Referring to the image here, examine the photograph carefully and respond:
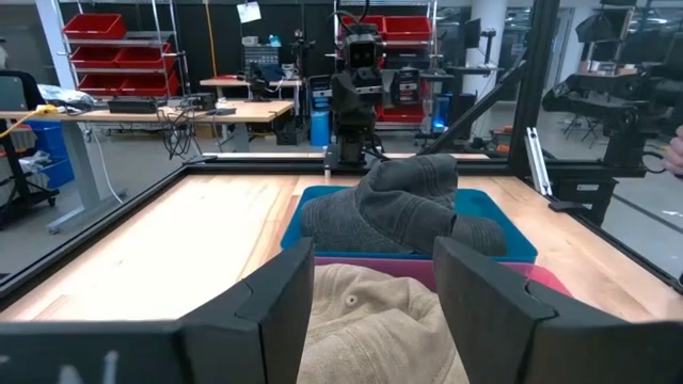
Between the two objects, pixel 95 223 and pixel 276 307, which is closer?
pixel 276 307

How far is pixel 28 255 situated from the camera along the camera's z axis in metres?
2.191

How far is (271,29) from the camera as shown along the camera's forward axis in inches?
145.90

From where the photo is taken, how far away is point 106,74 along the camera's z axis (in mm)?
3495

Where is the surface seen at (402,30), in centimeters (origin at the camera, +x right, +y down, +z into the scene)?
(62.7, -177.7, 369.3)

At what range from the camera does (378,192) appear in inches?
14.92

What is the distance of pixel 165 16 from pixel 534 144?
4.102 meters

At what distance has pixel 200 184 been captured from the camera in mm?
729

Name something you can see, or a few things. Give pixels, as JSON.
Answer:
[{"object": "tan cap", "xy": [368, 325]}]

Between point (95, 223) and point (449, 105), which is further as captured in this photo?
point (449, 105)

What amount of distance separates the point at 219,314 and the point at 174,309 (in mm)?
357

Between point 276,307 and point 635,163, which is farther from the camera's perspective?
point 635,163

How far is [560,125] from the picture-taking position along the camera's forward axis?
3674mm

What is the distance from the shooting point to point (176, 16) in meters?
3.630

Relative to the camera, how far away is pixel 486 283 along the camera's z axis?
0.244 feet

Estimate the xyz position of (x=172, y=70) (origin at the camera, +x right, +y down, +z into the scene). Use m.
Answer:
(-1.785, -1.295, 3.557)

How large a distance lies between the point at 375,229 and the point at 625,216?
2.977 metres

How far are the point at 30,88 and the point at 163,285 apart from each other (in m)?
2.480
